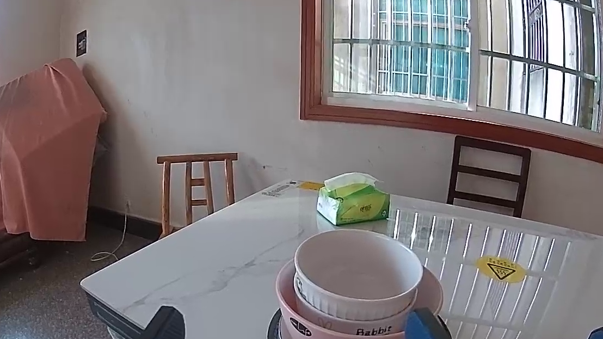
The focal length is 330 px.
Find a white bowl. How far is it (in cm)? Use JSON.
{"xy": [352, 273], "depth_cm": 32.0}
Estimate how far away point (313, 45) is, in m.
1.34
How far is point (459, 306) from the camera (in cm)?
40.4
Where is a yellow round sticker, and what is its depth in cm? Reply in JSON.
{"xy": [500, 269], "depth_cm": 49.3}
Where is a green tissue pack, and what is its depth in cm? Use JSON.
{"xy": [349, 197], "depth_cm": 67.1}
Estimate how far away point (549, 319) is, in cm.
35.1
